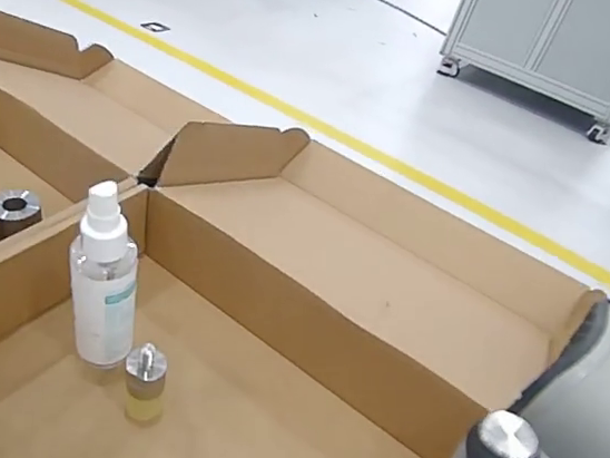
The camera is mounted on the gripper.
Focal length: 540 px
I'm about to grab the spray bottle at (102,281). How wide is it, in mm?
39 mm
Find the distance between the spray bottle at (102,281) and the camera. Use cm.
31 cm
